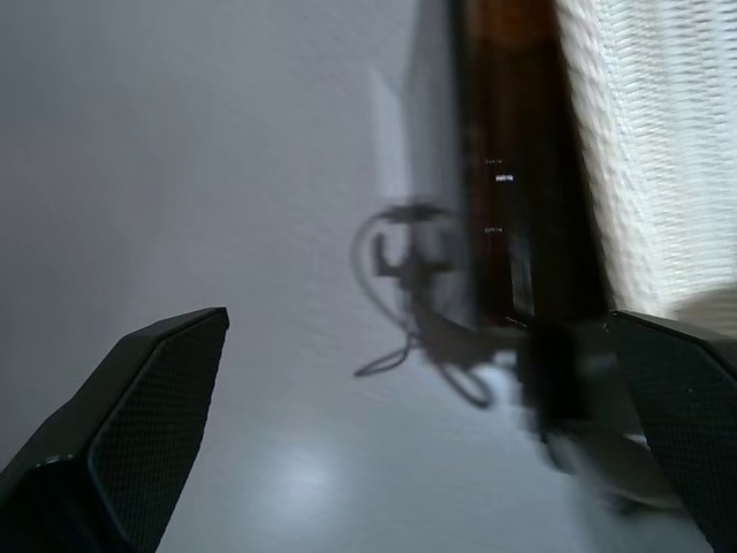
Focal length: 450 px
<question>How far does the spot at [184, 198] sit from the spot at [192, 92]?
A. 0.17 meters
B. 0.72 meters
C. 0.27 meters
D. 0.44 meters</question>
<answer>A</answer>
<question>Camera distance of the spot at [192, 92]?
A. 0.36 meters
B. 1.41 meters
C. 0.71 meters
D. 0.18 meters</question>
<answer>C</answer>
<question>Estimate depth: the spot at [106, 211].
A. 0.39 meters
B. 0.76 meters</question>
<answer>B</answer>
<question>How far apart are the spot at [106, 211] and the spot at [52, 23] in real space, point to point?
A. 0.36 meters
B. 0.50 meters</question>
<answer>A</answer>
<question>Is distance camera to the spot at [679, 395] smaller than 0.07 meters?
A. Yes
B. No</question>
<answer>B</answer>
